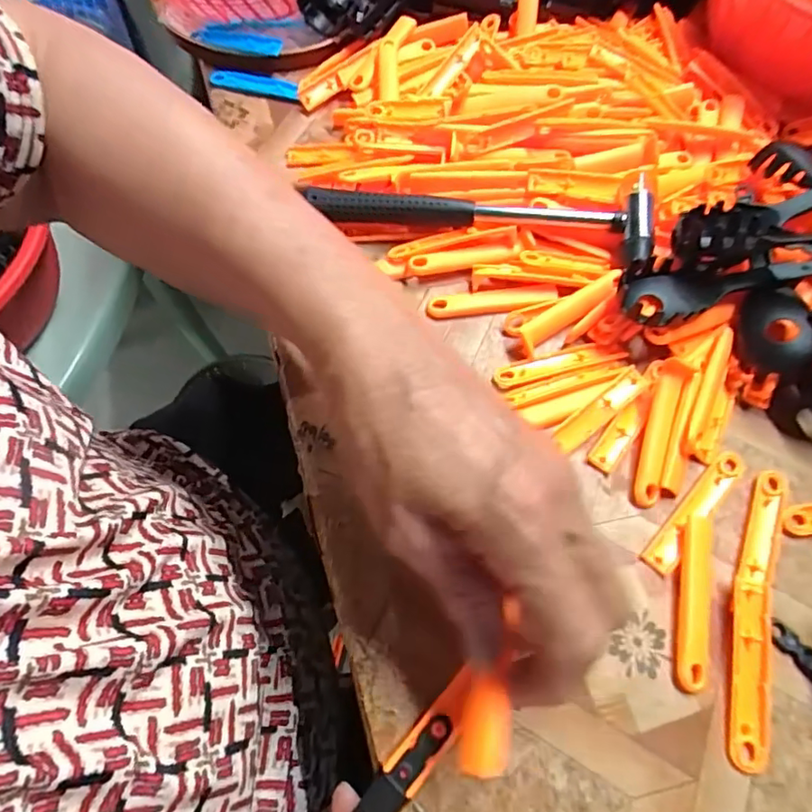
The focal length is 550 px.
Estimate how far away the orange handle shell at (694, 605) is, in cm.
25.2
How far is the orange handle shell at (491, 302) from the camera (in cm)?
32.2
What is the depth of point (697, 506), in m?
0.269
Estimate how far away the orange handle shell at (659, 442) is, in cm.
28.1
